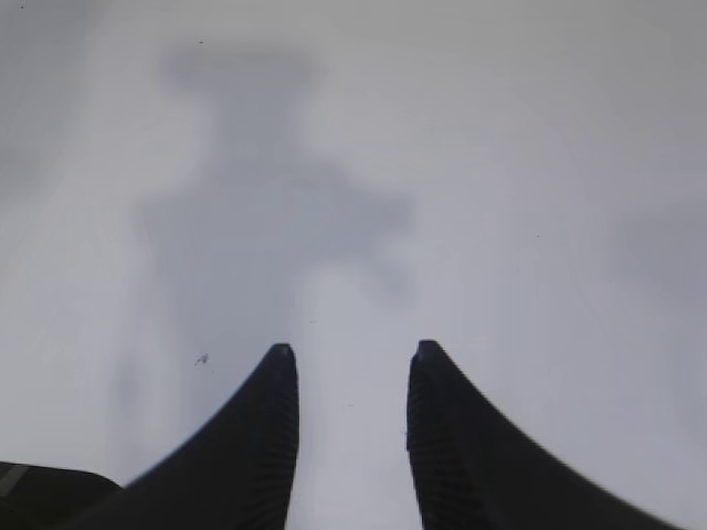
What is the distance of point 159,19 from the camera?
1.187ft

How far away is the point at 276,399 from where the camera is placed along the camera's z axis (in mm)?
92

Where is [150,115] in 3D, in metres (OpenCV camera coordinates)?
(-0.133, -0.084, 0.353)

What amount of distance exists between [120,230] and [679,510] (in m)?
0.389

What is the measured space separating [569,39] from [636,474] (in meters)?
0.285

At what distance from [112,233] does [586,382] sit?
1.025ft

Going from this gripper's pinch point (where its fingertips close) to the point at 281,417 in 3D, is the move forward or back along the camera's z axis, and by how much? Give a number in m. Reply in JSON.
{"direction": "back", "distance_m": 0.027}

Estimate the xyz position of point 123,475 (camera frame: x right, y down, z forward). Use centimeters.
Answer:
(-13.9, 13.8, 32.6)

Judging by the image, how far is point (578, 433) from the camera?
340 millimetres

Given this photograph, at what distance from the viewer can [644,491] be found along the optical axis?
0.337 metres

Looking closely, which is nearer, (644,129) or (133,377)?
(133,377)

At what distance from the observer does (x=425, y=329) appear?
0.344m

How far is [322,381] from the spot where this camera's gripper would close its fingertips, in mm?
225

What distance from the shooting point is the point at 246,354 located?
13.27 inches

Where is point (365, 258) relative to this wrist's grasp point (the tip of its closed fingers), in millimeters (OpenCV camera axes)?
(7, -16, 226)

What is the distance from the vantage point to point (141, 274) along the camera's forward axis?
340 mm

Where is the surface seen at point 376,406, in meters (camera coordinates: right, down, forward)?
(0.013, 0.101, 0.337)

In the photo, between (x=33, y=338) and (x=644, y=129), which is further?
(x=644, y=129)

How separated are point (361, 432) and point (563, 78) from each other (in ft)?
0.876

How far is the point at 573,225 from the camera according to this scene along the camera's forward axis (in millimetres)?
355

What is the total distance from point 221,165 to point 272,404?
283 millimetres

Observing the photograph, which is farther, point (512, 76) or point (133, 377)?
point (512, 76)

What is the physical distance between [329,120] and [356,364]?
159 mm

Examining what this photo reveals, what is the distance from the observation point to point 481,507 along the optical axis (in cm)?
6.4

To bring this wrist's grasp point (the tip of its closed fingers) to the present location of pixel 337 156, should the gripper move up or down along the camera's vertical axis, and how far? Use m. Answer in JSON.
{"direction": "up", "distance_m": 0.083}
